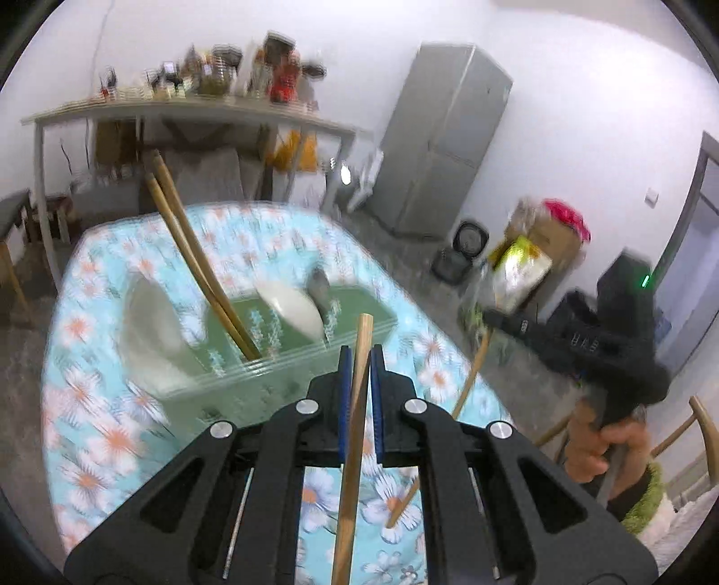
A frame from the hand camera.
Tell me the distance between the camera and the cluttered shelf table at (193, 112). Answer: I'd estimate 21.2 inches.
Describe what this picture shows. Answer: A black gripper is over a table with a blue floral cloth, where a green container holds spoons and wooden sticks, while a hand holds a black device on the right and a cluttered table and a tall grey cabinet-like appliance stand behind.
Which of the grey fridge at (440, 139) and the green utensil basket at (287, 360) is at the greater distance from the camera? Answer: The grey fridge, it's more distant.
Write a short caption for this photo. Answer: A black gripper reaches over a flowered tablecloth towards a green container of kitchen utensils.
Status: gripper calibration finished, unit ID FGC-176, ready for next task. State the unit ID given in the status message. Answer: The unit ID is FGC-176.
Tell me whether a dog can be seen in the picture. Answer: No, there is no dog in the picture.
